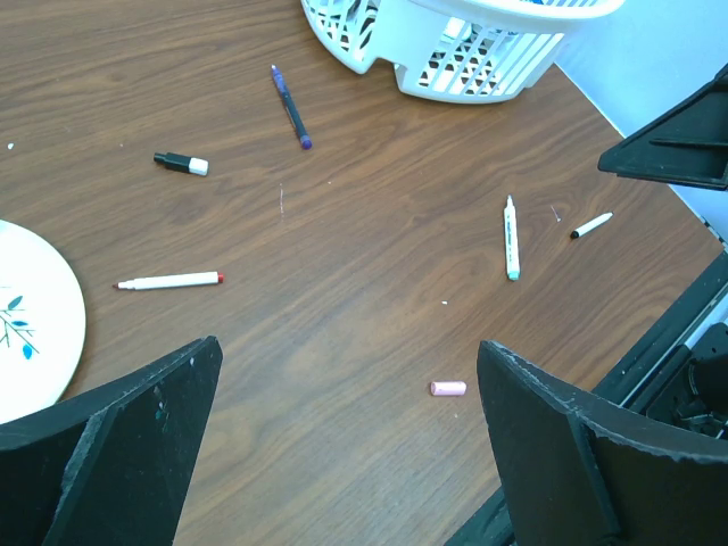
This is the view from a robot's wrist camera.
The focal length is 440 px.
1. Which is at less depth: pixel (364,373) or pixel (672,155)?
pixel (672,155)
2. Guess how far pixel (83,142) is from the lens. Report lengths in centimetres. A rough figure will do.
about 41 centimeters
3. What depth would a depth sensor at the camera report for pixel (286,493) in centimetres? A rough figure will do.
about 34 centimeters
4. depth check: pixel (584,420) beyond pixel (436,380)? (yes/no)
no
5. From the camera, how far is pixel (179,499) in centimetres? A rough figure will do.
about 12 centimeters
